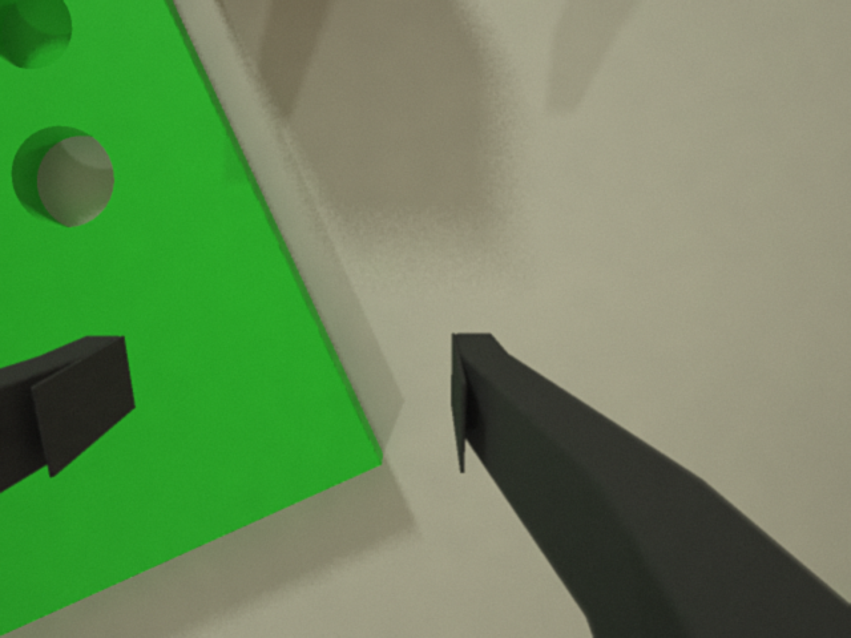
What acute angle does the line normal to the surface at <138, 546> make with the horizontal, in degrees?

around 90°

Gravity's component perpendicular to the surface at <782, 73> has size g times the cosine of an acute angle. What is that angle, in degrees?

around 0°

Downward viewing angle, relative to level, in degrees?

around 85°

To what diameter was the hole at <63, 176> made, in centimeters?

around 3.2 centimeters

